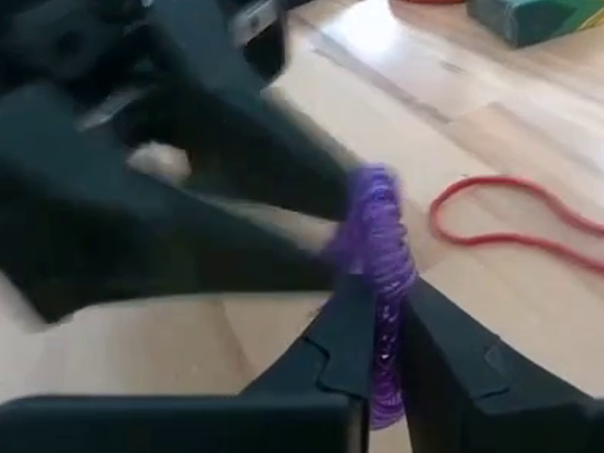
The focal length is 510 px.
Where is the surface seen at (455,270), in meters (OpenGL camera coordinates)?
(0.059, -0.017, -0.189)

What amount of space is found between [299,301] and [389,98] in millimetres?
152

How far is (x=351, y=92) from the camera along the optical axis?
31.2 centimetres

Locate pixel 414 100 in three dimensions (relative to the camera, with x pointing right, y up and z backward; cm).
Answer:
(6.6, 7.3, -28.6)

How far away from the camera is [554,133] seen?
0.761 feet

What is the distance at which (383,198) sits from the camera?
97mm

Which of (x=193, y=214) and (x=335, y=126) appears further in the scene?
(x=335, y=126)

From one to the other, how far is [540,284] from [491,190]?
0.182 ft

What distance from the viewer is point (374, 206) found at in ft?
0.32

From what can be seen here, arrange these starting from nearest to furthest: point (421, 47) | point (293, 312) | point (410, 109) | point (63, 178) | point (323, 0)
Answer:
point (63, 178) → point (293, 312) → point (410, 109) → point (421, 47) → point (323, 0)

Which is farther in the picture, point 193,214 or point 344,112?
point 344,112

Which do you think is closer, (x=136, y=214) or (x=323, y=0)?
(x=136, y=214)

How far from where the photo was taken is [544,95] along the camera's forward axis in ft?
0.84

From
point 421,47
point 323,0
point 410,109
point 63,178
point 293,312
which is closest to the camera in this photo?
point 63,178

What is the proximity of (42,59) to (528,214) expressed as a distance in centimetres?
17.6

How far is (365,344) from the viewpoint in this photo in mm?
73

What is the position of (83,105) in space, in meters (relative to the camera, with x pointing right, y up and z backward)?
(-0.056, 0.032, -0.134)

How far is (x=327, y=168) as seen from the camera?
0.395 ft

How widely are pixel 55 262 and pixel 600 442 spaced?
0.12 meters

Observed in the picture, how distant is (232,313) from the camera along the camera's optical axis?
0.20 meters

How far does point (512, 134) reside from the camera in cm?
23.9

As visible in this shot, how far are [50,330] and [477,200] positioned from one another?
19.2cm
